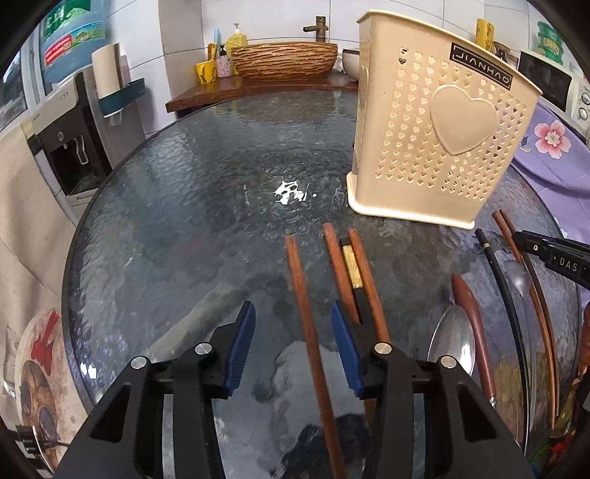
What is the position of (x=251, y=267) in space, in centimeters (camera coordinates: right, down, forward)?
(-3.0, 1.3, 15.3)

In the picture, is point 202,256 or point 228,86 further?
point 228,86

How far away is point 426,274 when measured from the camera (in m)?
0.146

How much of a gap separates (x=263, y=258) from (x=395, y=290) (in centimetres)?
9.3

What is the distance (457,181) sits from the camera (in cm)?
13.8

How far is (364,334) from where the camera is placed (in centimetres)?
8.4

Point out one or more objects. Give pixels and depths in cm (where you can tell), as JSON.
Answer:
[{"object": "brown-handled spoon", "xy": [476, 324], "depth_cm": 10.4}, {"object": "shiny spoon", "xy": [450, 343], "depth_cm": 9.4}, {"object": "cream holder", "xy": [435, 147], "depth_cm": 12.3}, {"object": "round glass table", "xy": [192, 221]}, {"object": "long black chopstick", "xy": [507, 302]}]

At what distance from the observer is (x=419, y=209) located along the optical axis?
17.0cm

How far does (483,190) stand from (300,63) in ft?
2.176

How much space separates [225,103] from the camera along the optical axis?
0.435 metres

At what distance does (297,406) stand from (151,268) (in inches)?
5.61

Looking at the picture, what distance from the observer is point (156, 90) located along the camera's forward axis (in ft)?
1.788

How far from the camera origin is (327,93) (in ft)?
1.557

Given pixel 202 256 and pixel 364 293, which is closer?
pixel 364 293

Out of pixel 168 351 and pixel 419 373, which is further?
pixel 168 351

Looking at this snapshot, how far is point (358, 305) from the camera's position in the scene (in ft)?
0.416

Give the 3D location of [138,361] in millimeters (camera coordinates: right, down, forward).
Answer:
(-58, 43, 62)

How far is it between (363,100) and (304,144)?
151 millimetres
